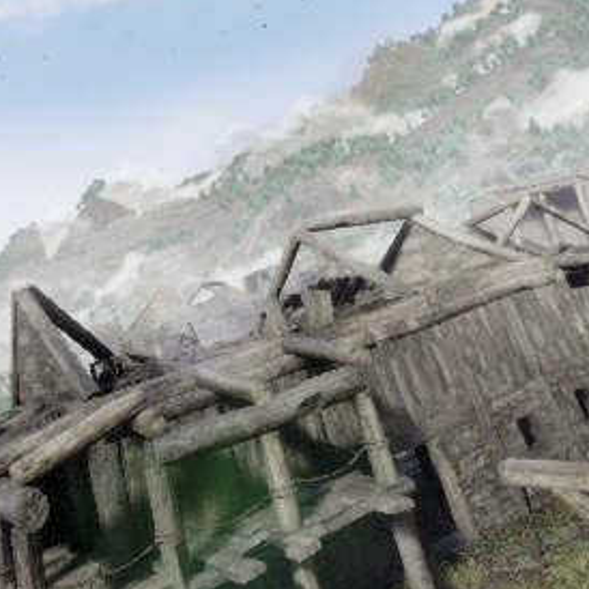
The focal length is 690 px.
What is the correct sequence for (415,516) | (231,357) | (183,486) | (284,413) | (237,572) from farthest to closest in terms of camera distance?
1. (415,516)
2. (231,357)
3. (183,486)
4. (284,413)
5. (237,572)

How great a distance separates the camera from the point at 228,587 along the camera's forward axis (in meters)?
14.3

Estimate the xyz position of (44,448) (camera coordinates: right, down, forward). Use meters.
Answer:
(-4.14, 2.50, 11.10)

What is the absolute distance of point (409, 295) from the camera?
19160 mm

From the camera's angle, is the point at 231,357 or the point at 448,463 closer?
the point at 231,357

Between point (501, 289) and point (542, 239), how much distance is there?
34.0m

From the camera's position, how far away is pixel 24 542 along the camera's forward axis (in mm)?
10598

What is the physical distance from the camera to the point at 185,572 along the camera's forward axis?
11674 millimetres

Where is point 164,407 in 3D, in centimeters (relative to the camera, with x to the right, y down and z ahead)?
(-276, 229, 1426)

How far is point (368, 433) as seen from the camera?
14.2 m

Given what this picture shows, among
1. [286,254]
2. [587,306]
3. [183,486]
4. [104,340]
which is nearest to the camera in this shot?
[183,486]

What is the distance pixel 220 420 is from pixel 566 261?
1330 cm

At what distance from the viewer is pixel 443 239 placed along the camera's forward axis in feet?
79.5

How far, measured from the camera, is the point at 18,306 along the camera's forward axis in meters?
17.6

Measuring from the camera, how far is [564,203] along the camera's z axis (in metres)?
51.3

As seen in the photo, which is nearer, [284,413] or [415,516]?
[284,413]

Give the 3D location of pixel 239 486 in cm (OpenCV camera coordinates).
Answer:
(-125, 393, 1477)

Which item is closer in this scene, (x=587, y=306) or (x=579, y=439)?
(x=579, y=439)

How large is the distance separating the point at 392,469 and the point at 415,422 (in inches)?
141

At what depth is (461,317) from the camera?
19226mm

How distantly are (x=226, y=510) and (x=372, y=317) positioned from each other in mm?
5977

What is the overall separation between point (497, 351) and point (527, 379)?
1.19 m

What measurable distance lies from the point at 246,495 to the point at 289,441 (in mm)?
1512
